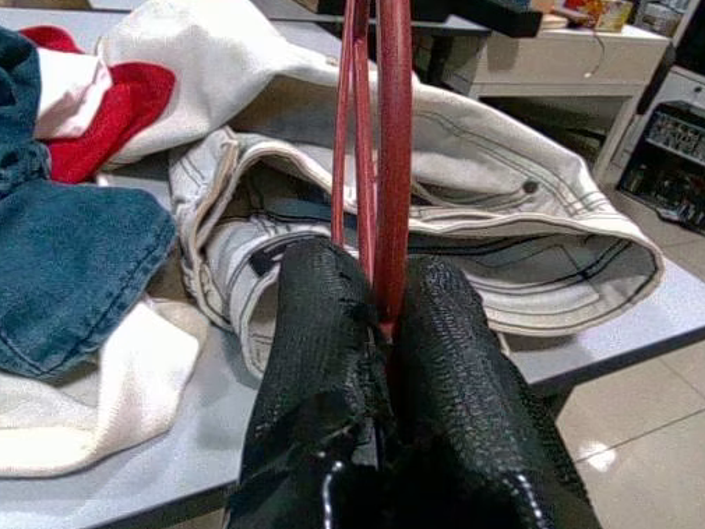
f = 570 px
Input: Of pixel (374, 279) and pixel (473, 150), which is a longer way from the camera?
Output: pixel (473, 150)
Input: Of pixel (212, 81) and pixel (31, 219), which is a longer way from the camera?
Output: pixel (212, 81)
Input: Of pixel (479, 140) and pixel (30, 155), which is a longer way from the camera?
Output: pixel (479, 140)
